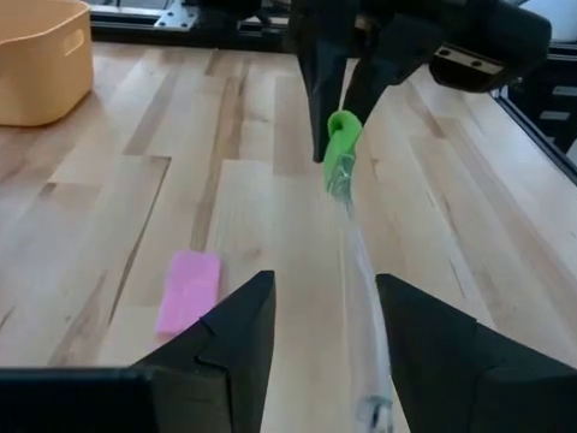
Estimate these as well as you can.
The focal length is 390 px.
Need to know the nearer one: the spot at pixel (3,213) or the spot at pixel (329,164).
Options: the spot at pixel (3,213) | the spot at pixel (329,164)
Answer: the spot at pixel (329,164)
Estimate how far the spot at pixel (3,213) lies from the spot at pixel (188,312) in the physical scene.
Options: 31.4 cm | 16.3 cm
Answer: 16.3 cm
How far into the scene is the spot at pixel (46,353), counting from the camera?
Options: 12.8 cm | 19.5 cm | 8.4 cm
Answer: 19.5 cm
From where this photo was taken, how far away is the spot at pixel (361,36)?
Options: 14.0 cm | 21.3 cm
Answer: 21.3 cm
Camera distance of the spot at pixel (367,92)?
Options: 30.5 cm | 12.3 cm | 19.4 cm
Answer: 19.4 cm
What's the length of the vector from the spot at pixel (361,36) to the spot at pixel (46,353)?
Options: 23.4 cm | 15.4 cm | 35.5 cm
Answer: 23.4 cm
Looking at this photo, what's the depth of the spot at pixel (188,312)?
Options: 8.3 cm | 13.3 cm | 33.9 cm | 21.2 cm
Answer: 21.2 cm
